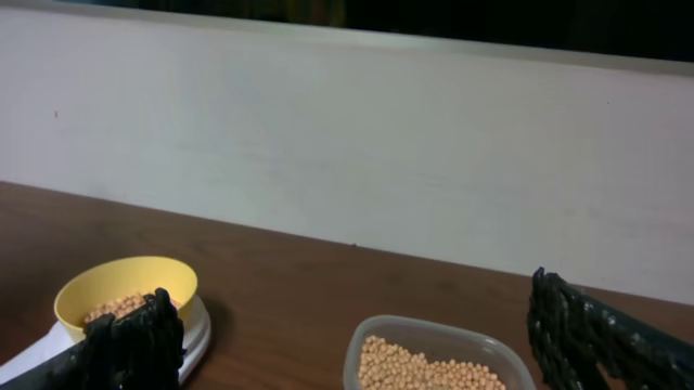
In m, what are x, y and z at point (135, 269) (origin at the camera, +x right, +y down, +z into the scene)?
(-0.229, 0.083, 0.384)

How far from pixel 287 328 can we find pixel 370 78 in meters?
0.40

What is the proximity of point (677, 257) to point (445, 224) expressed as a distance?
14.95 inches

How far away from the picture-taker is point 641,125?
0.53 m

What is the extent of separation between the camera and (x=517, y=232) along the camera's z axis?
1.997 feet

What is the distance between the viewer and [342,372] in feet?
1.25

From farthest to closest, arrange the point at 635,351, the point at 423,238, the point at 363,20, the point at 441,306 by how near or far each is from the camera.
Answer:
the point at 423,238, the point at 363,20, the point at 441,306, the point at 635,351

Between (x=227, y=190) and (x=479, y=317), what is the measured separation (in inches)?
19.26

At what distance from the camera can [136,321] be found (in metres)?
0.08

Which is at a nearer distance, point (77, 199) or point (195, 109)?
point (195, 109)

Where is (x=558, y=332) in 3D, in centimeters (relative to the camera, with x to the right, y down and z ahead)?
(5.0, 3.3, 8.2)

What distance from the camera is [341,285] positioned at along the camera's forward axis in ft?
1.76

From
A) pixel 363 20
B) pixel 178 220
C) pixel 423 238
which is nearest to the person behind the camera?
pixel 363 20

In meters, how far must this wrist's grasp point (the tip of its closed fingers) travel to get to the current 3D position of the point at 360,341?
0.25

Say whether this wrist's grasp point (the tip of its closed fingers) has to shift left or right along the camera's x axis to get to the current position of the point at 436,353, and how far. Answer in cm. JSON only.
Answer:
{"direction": "right", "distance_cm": 9.4}

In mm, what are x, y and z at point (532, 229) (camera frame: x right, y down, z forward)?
(326, 62, 603)

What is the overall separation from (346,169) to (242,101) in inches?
8.67

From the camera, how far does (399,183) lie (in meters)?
0.62

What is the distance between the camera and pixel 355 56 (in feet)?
1.88

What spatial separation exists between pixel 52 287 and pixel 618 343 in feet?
1.93

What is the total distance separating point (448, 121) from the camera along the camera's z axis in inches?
22.70

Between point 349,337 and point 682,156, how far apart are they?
575mm

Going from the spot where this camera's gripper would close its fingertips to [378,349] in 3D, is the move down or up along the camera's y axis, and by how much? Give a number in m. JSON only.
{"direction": "down", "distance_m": 0.116}

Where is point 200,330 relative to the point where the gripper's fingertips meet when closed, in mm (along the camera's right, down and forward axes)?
(-149, 109, 270)

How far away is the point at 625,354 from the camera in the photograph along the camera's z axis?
0.06 meters

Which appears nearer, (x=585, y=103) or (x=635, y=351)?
(x=635, y=351)

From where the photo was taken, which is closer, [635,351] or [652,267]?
[635,351]
